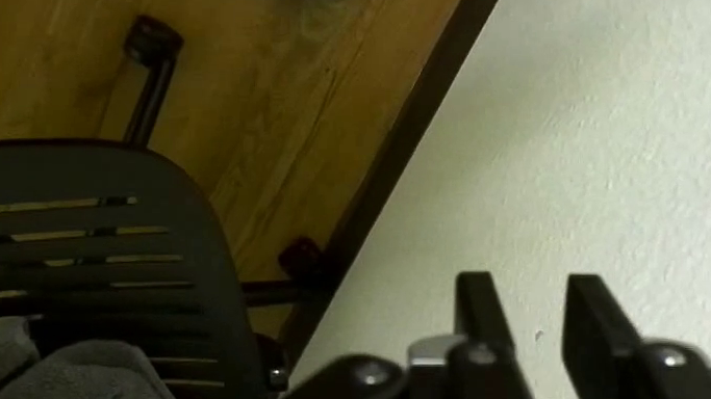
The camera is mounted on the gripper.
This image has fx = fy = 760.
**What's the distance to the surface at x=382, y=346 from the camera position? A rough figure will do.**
913 mm.

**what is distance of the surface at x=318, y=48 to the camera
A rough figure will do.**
1132 mm.

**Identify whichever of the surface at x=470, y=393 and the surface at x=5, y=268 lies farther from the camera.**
The surface at x=5, y=268.

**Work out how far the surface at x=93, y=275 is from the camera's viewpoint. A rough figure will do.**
638 mm.

